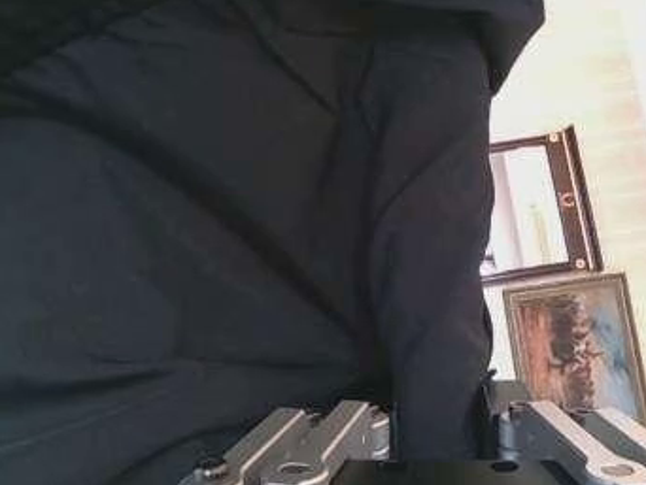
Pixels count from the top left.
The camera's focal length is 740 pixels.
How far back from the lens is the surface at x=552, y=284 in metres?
That's 3.62 m.

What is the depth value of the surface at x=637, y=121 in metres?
Somewhere near 3.71 m.

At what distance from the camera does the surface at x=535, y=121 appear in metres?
Maybe 3.79 m.

